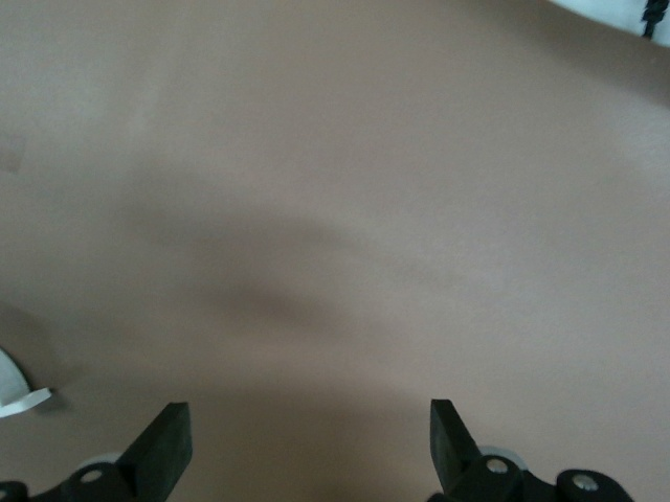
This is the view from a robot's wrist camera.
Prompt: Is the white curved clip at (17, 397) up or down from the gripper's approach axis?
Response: down

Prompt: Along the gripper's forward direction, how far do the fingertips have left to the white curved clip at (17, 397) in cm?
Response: 14.0

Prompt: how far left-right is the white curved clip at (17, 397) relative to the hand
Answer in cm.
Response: left: 23.7

